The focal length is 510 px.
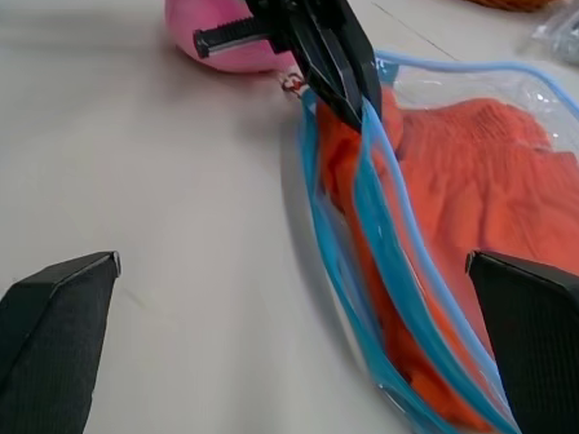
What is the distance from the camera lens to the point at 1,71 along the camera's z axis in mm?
293

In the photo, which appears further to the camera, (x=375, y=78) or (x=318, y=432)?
(x=375, y=78)

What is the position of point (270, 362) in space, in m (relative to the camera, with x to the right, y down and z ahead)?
(-0.007, 0.054, 0.188)

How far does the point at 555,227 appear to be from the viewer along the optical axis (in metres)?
0.249

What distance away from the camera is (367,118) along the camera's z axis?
9.23 inches

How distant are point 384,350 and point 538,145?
0.563ft

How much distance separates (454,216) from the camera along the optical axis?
0.242 metres

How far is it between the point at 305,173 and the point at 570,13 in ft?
1.338

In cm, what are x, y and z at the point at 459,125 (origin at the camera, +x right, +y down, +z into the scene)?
(9.7, -5.2, 30.0)

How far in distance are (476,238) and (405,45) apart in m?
0.279

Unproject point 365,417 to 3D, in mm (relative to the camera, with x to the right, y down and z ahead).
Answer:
(26, 70, 180)

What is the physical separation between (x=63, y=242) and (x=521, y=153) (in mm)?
239

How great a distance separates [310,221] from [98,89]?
0.510ft

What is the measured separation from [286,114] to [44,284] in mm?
256

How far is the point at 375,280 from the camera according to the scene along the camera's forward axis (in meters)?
0.218

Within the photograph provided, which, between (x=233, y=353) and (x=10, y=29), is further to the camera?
(x=10, y=29)

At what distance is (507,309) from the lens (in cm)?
9.0

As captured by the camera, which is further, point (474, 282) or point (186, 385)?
point (186, 385)

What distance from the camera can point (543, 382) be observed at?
0.256 feet

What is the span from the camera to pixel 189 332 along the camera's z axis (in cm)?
18.9

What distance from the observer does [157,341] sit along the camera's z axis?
0.599 ft

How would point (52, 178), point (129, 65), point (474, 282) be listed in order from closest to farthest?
point (474, 282), point (52, 178), point (129, 65)

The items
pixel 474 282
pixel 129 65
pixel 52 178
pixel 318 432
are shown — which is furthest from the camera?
pixel 129 65
